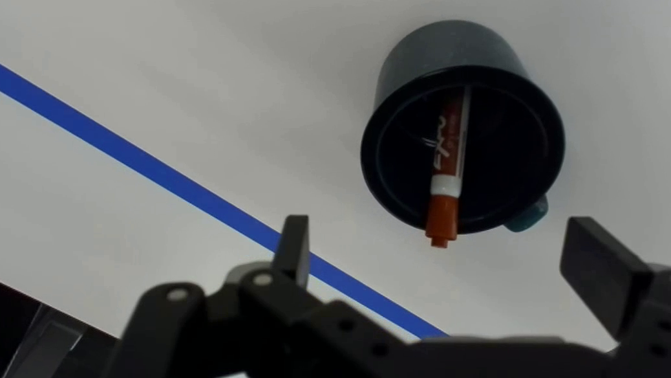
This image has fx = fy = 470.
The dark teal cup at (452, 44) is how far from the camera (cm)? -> Depth: 24.5 cm.
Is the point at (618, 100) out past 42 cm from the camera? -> No
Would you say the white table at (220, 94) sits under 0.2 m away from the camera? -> No
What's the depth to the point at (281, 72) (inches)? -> Around 12.8 in.
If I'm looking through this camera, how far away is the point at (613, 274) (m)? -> Roughly 0.129 m.
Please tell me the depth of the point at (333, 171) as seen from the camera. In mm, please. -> Its depth is about 366 mm.
